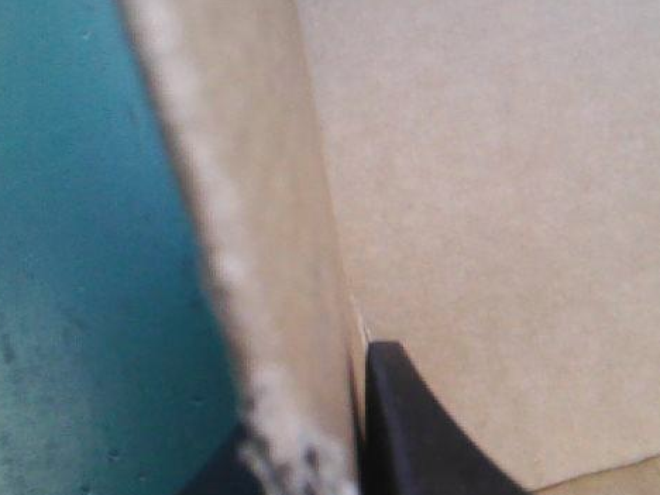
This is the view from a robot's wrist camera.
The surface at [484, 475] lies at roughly 3 in from the camera.
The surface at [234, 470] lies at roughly 3 in from the camera.
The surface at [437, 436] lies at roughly 3 in from the camera.
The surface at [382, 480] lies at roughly 4 in from the camera.
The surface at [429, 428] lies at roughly 3 in from the camera.
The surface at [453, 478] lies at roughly 3 in from the camera.
